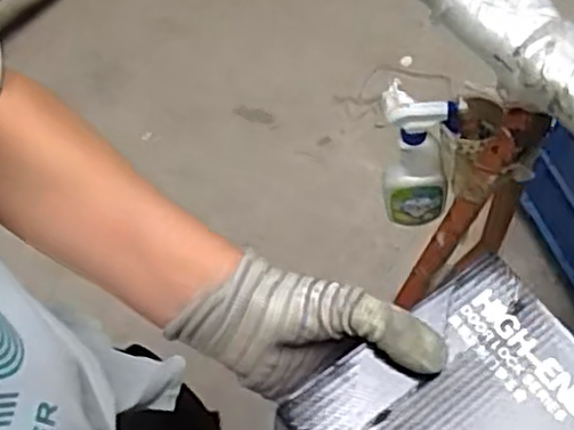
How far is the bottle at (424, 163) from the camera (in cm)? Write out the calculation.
Edge pixels: (424, 102), (413, 226)
Actual size ≈ 16.5 cm
Size in the image = √((424 - 413)² + (226 - 102)²) = 124 px
Focal length ≈ 760 px
Distance = focal length × actual size / size in the image = 760 × 16.5 / 124 = 101.1 cm
